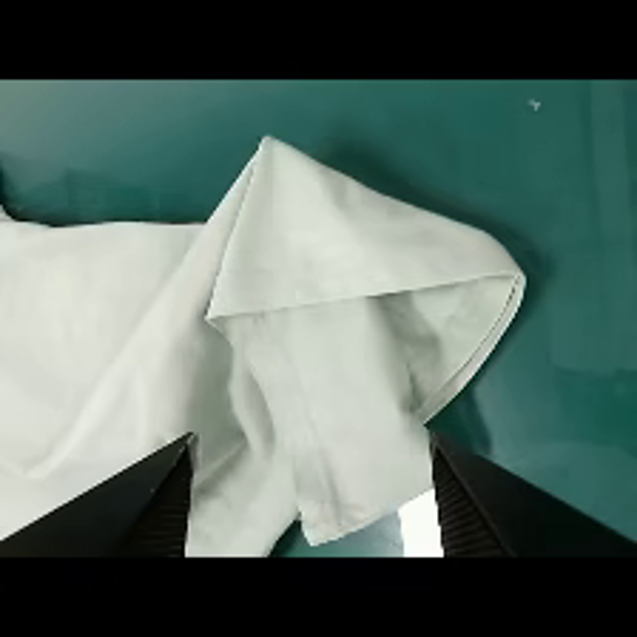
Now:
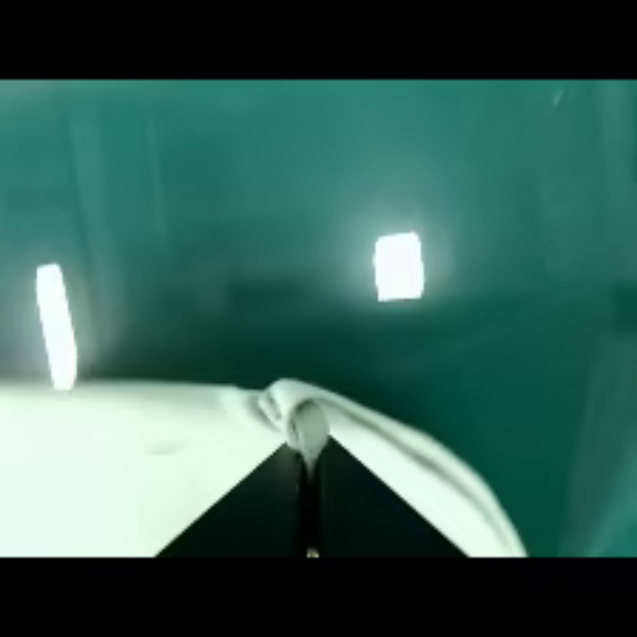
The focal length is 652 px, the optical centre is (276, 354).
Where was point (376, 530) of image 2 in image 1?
on the gripper
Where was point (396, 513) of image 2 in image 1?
on the gripper
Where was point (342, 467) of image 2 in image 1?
on the gripper
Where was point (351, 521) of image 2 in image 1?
on the gripper
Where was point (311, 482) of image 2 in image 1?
on the gripper
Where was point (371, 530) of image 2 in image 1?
on the gripper
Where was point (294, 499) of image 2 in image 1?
on the gripper
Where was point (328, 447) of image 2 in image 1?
on the gripper
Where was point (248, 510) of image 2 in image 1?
on the gripper
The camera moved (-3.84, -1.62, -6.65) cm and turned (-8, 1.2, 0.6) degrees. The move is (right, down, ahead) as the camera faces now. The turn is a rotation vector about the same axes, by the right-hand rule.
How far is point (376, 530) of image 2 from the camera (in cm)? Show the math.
In image 1: it moves with the camera, so can't triangulate
Depth by eye ≈ 11.4 cm
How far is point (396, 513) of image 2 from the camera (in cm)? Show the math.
In image 1: it moves with the camera, so can't triangulate
Depth by eye ≈ 12.1 cm
